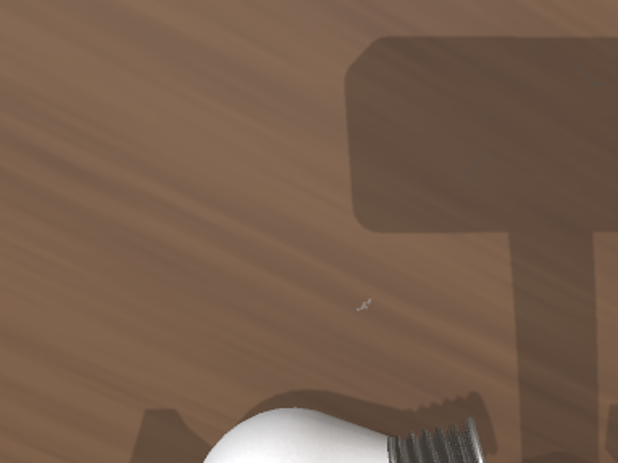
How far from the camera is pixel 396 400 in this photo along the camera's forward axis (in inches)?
5.74

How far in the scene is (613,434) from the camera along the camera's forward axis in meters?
0.144

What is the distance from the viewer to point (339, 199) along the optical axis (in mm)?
133

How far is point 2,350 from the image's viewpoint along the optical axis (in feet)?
0.490

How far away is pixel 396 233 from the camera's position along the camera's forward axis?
0.441 ft

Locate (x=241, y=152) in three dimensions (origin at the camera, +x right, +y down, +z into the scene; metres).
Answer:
(-0.013, -0.015, 0.132)

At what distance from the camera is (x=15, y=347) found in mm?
149

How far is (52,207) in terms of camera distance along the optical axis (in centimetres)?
13.9

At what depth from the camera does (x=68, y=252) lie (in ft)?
0.464

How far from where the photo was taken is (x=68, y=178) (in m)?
0.136

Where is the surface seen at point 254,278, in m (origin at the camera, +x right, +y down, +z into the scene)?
(-0.011, 0.010, 0.140)
